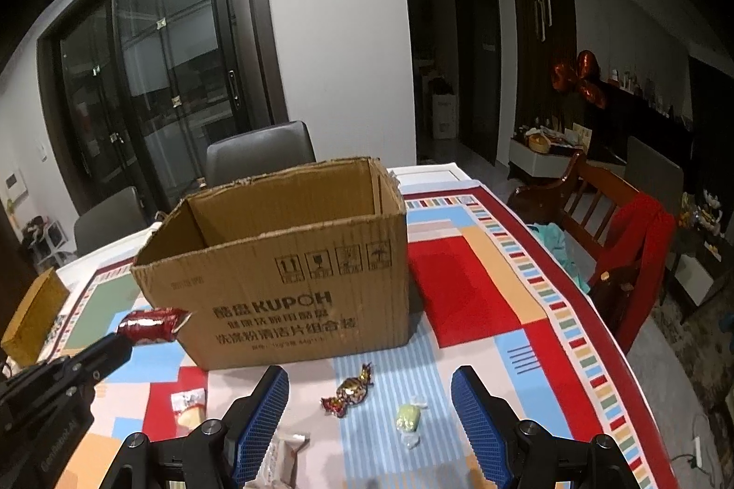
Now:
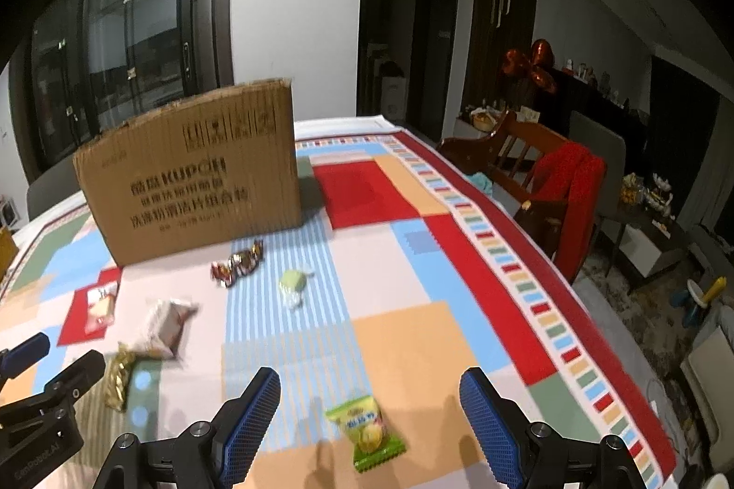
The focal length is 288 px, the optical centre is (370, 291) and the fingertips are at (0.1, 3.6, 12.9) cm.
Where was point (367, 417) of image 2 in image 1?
out of view
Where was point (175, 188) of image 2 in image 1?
[269, 315]
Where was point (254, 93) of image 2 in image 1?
[366, 225]
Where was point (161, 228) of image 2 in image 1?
[253, 346]
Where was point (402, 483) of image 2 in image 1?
out of view
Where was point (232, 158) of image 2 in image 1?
[339, 292]
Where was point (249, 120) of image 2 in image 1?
[360, 255]
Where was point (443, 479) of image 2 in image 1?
out of view
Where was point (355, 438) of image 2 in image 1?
out of view
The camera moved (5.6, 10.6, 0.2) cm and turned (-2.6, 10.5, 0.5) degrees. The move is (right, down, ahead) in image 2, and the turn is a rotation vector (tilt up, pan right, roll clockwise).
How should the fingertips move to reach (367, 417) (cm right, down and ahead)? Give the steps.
Same point in image 1: out of view, so can't triangulate
Estimated depth ≈ 15.6 cm
Right of the camera ≈ -0.2 cm
Down from the camera ≈ 7.3 cm
Offset = (right, down, depth) - fingertips = (-0.2, 7.3, 15.6) - (0.1, 3.6, 12.9) = (-0.3, 3.7, 2.7) cm
Is that point where the fingertips would close? no
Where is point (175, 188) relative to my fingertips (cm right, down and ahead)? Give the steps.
Same point in image 1: (269, 315)
Lens distortion: too large to triangulate
Estimated depth ≈ 20.7 cm
Right of the camera ≈ -17.9 cm
Down from the camera ≈ -9.5 cm
Offset = (right, down, depth) - fingertips = (-17.9, -9.5, 20.7) - (0.1, 3.6, 12.9) = (-18.0, -13.1, 7.8) cm
Is that point where the fingertips would close? no
